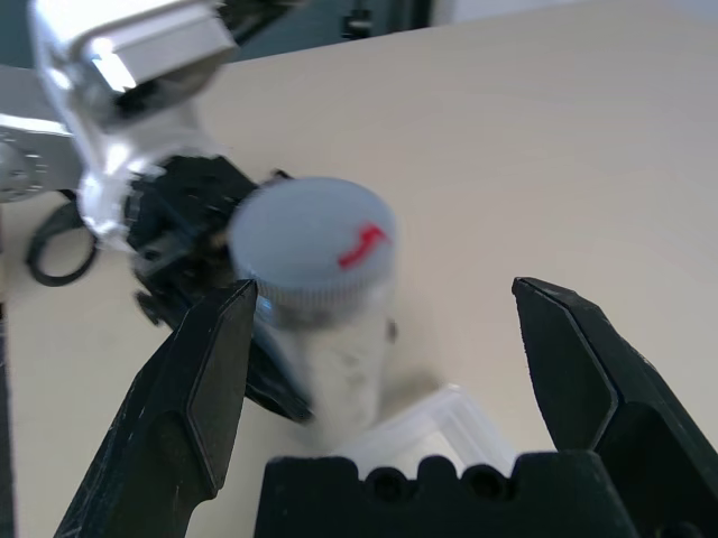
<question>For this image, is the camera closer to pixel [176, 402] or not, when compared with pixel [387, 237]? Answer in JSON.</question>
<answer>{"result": true}</answer>
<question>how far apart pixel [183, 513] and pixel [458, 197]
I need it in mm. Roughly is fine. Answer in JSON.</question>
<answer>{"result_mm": 407}</answer>
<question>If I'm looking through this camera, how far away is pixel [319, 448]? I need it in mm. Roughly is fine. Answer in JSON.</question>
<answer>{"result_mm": 272}</answer>
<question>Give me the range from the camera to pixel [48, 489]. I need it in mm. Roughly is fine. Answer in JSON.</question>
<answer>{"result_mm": 250}</answer>
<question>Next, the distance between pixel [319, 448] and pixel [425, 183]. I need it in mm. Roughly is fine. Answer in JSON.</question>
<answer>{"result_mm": 293}</answer>
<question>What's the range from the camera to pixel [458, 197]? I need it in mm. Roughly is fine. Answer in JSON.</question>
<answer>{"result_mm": 447}</answer>
